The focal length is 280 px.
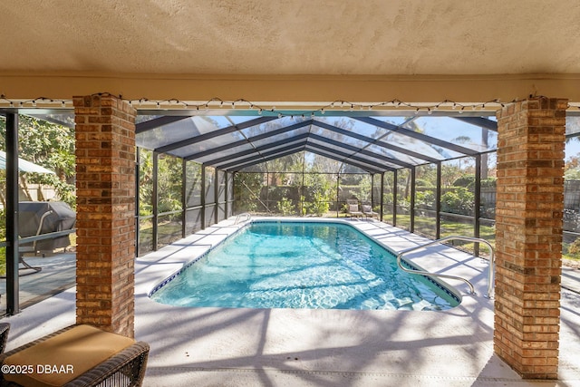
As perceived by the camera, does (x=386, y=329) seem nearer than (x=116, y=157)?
No

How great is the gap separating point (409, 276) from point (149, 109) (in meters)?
5.51

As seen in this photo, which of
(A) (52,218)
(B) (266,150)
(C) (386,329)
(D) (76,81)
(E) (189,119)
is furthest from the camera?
(B) (266,150)

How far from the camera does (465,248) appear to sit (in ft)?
24.1

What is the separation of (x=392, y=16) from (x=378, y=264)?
587cm

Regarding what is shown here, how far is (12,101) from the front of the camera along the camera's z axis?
96.5 inches

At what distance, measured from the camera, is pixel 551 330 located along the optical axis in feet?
7.43

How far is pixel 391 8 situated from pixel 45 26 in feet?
6.70

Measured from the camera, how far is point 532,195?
2.22m

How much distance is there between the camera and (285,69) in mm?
2271

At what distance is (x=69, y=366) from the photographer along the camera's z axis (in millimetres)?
1551

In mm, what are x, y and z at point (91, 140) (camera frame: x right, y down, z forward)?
(-1679, -444, 2346)

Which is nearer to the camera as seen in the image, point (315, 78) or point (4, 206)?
point (315, 78)

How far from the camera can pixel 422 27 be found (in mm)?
1674

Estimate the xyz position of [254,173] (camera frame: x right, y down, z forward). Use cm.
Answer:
(-174, -97, 1349)

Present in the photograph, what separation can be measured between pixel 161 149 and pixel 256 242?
420 cm

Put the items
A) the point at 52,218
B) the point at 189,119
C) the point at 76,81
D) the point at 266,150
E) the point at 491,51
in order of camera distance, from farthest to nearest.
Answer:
the point at 266,150
the point at 189,119
the point at 52,218
the point at 76,81
the point at 491,51

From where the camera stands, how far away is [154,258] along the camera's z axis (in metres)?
5.68

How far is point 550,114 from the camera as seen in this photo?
2.24m

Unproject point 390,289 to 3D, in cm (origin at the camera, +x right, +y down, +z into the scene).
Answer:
(185, 178, 514)

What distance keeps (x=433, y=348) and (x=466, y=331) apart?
2.00ft

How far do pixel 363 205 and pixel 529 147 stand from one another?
37.5 ft

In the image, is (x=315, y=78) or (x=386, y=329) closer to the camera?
(x=315, y=78)
